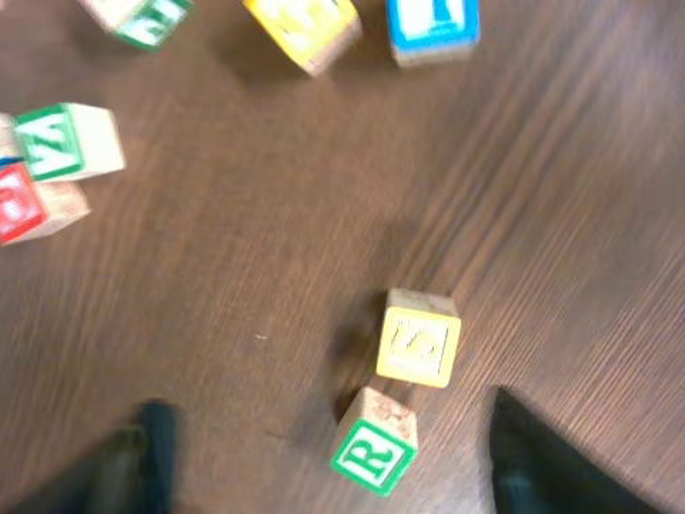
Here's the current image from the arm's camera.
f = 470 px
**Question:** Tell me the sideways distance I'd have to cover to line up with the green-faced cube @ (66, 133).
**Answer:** The off-center distance of the green-faced cube @ (66, 133) from the gripper centerline is 11.0 cm left.

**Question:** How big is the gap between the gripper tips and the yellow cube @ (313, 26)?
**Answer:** The gap from the gripper tips to the yellow cube @ (313, 26) is around 14.6 cm.

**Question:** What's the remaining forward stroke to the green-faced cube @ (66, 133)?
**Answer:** Along where the gripper points, the separation between its tips and the green-faced cube @ (66, 133) is 13.7 cm.

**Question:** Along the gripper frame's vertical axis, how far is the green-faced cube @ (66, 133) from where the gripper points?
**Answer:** The vertical component of the green-faced cube @ (66, 133)'s offset from the gripper axis, in the wrist image, is 3.2 cm up.

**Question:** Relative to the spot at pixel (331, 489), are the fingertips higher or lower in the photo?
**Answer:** The fingertips are higher in the photo.

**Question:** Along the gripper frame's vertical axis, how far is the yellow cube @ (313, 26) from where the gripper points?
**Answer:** The up/down move of the end effector in its own frame that lines it up with the yellow cube @ (313, 26) is 7.4 cm up.

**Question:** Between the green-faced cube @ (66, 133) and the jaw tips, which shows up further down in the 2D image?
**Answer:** The jaw tips are further down in the 2D image.

